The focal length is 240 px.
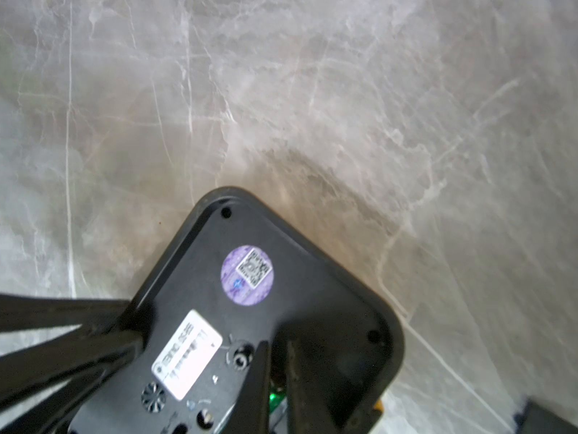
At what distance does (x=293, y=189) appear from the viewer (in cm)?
14.0

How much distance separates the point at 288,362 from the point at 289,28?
16.7 centimetres

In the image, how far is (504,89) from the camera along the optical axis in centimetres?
13.1

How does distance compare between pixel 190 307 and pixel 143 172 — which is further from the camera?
pixel 143 172

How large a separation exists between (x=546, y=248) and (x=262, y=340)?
0.460ft

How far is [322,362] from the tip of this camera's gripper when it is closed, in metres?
0.018

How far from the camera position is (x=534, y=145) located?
127mm

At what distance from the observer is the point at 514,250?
125 millimetres

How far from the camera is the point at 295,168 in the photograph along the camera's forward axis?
0.141 meters

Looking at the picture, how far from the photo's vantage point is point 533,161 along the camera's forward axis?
4.99 inches

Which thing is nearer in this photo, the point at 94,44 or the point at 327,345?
the point at 327,345

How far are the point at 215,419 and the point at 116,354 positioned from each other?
0.158 ft

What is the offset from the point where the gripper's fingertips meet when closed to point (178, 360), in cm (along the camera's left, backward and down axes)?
(4.4, -1.0, 0.9)

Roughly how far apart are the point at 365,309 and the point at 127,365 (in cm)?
10.7

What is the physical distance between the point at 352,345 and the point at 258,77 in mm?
143

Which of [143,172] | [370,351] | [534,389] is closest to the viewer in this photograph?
[370,351]

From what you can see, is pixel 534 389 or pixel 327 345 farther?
pixel 534 389

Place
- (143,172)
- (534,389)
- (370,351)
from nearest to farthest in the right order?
(370,351) → (534,389) → (143,172)

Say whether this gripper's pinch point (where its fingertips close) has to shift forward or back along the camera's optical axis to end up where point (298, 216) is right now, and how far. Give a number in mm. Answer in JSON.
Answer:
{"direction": "forward", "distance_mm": 43}

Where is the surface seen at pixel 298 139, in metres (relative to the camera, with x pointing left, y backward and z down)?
(-0.005, -0.142, -0.042)

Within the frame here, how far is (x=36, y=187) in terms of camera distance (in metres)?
0.163

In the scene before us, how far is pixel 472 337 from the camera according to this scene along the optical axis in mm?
124

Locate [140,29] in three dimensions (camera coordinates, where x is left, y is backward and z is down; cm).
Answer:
(10.3, -16.2, -12.0)

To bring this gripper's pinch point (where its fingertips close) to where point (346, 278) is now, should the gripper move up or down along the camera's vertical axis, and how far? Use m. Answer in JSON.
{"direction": "up", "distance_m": 0.027}

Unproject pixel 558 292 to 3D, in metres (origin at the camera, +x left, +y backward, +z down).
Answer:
(-0.126, -0.121, 0.033)

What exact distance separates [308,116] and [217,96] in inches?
2.33

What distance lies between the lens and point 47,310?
0.290 feet
